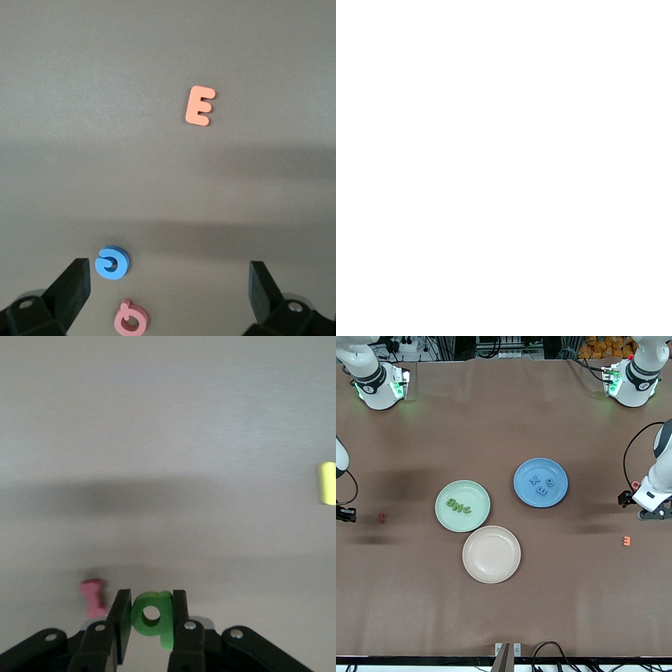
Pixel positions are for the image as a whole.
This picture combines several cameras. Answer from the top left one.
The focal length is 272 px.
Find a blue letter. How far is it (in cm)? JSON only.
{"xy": [111, 261], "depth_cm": 26.0}
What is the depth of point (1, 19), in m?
0.240
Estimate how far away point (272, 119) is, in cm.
23.6
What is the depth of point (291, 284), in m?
0.257
